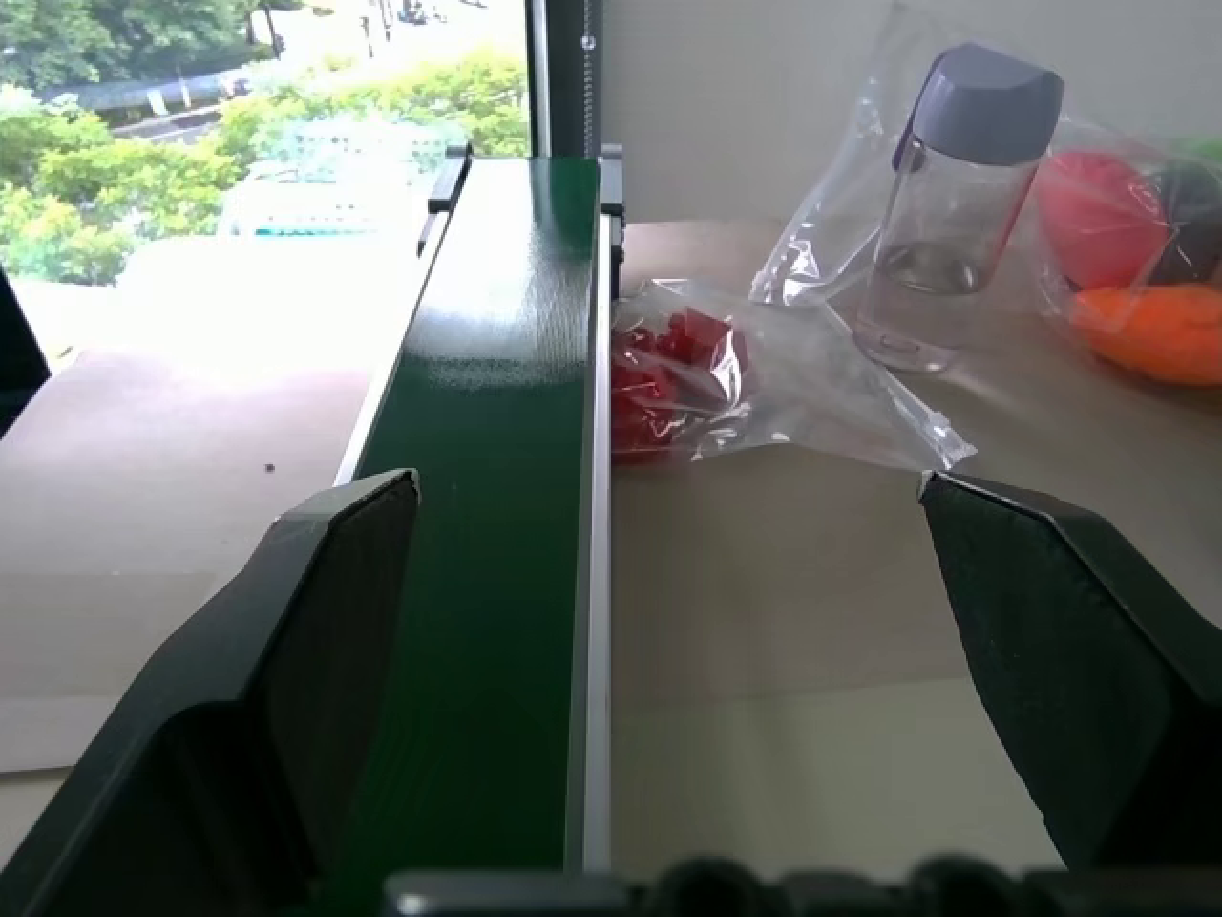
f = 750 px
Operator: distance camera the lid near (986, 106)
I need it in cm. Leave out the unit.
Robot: 33.4
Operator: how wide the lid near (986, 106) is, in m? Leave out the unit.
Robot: 0.061
